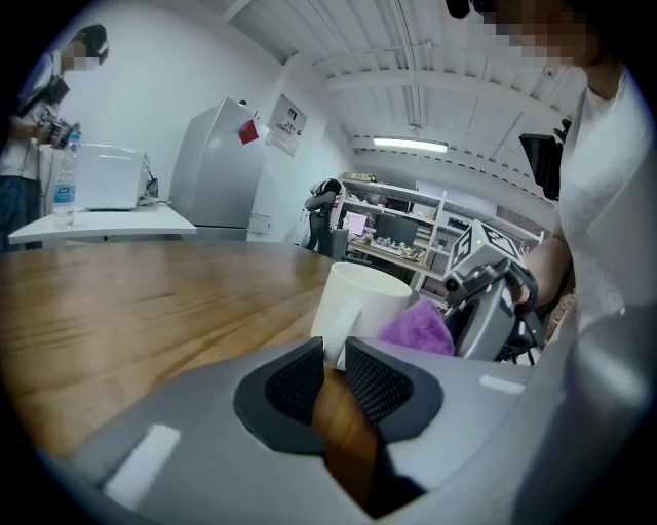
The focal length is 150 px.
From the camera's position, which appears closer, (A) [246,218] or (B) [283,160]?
(A) [246,218]

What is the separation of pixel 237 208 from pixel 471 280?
4.677ft

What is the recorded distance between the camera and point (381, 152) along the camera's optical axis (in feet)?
11.38

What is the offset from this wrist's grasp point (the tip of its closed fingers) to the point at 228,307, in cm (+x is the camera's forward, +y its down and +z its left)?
(8.5, 1.4, 15.8)

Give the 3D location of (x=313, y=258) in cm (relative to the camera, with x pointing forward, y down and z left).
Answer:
(59.5, -0.8, 7.1)

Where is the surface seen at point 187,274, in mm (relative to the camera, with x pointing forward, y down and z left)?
(224, 25, 267)

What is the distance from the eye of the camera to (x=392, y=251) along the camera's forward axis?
223.1 centimetres

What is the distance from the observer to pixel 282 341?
0.565 ft

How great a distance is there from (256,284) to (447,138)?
3931mm

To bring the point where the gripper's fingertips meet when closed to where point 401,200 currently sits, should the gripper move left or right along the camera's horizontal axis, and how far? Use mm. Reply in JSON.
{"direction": "right", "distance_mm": 1542}

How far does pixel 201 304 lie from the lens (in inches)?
6.99

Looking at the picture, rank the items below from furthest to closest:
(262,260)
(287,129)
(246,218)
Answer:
(287,129)
(246,218)
(262,260)

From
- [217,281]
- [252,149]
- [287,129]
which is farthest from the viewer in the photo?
[287,129]

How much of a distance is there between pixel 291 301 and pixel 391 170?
14.065 ft

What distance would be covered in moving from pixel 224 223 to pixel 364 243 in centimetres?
177.0

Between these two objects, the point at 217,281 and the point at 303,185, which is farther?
the point at 303,185

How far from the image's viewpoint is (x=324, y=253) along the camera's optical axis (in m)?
1.44

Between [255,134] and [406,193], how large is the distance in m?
2.76

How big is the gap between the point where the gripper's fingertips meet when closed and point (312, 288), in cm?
23.7

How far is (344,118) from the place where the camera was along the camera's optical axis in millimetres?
2579

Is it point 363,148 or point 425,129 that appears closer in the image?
point 425,129

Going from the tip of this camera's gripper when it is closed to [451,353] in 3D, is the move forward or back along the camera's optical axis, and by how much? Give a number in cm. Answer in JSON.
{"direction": "back", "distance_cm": 2.8}

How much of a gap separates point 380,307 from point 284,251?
1.680ft

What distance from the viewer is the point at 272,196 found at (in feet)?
6.03

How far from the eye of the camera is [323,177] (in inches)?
107.90

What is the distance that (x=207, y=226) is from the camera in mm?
930

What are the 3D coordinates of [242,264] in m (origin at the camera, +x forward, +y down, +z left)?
(0.351, 0.007, 0.220)
